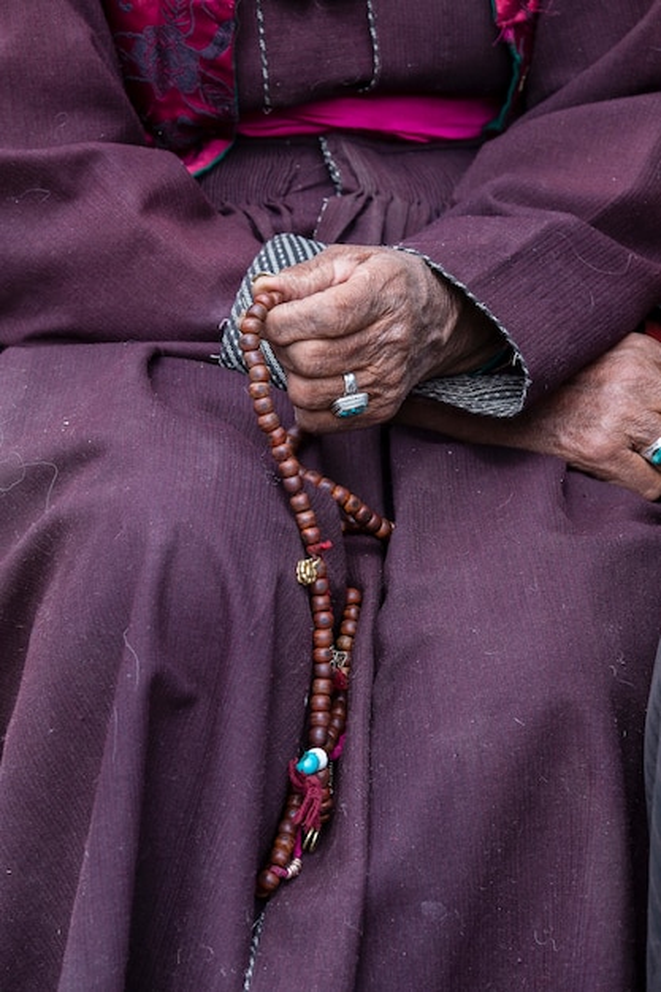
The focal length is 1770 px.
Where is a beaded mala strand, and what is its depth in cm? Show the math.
Pixel: (325, 640)
Opposite edges: (273, 293), (297, 873)
Apparent span = √((297 - 273)² + (873 - 293)²) = 580 px
Real span ≈ 32.0 cm
Distance from the camera = focal length × real span / apparent span = 1770 × 32.0 / 580 = 97.7 cm
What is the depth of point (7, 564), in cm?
97.7
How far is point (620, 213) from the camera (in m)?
1.118
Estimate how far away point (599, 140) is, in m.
1.152
